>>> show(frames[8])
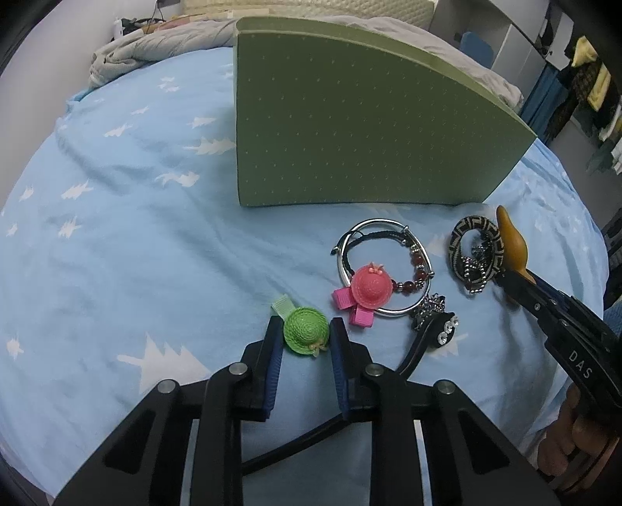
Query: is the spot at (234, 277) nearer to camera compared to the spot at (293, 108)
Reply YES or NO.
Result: NO.
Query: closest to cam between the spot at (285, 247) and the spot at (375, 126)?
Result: The spot at (375, 126) is nearer.
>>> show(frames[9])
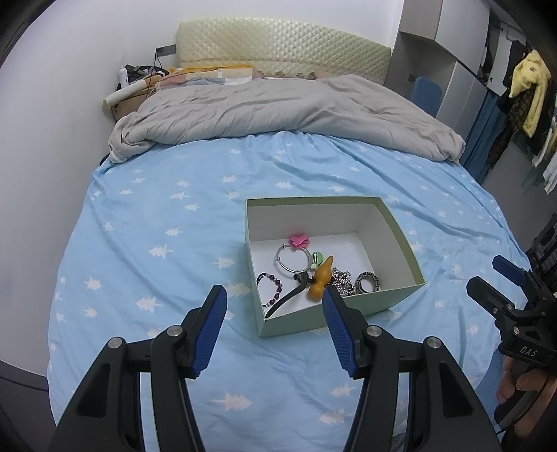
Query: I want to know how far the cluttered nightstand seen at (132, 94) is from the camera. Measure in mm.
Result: Roughly 967 mm.
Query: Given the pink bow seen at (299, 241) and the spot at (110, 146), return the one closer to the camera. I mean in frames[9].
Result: The pink bow seen at (299, 241) is closer to the camera.
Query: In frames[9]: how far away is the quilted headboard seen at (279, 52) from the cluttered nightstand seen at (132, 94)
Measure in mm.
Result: I'd say 1104 mm.
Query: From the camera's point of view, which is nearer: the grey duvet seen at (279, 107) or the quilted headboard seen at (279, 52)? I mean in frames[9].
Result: It looks like the grey duvet is nearer.
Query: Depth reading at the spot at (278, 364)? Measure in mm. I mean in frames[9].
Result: 268 mm from the camera.
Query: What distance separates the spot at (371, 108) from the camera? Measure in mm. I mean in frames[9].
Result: About 898 mm.
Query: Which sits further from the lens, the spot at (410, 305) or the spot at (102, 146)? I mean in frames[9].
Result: That's the spot at (102, 146).
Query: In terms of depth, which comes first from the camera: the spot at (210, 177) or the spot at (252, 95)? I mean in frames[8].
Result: The spot at (252, 95) is in front.
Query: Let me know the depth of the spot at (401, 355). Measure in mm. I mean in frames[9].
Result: About 60 mm.
